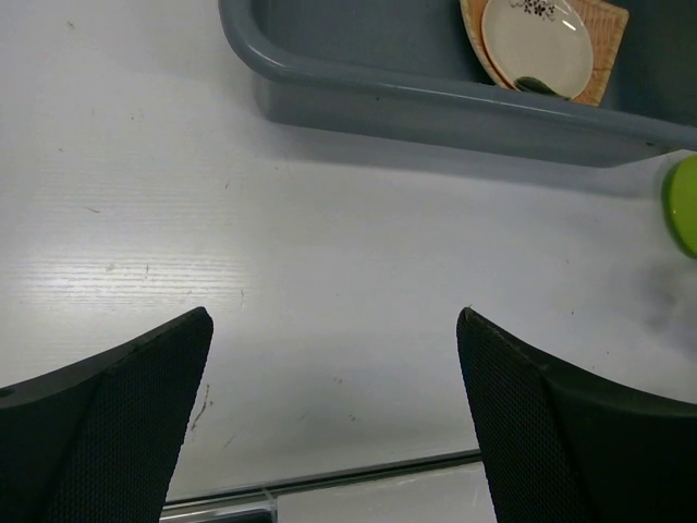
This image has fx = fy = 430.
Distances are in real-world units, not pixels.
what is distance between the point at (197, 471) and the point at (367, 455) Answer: 0.152 m.
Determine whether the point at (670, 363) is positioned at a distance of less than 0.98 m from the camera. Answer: Yes.
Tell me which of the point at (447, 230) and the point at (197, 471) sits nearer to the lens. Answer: The point at (197, 471).
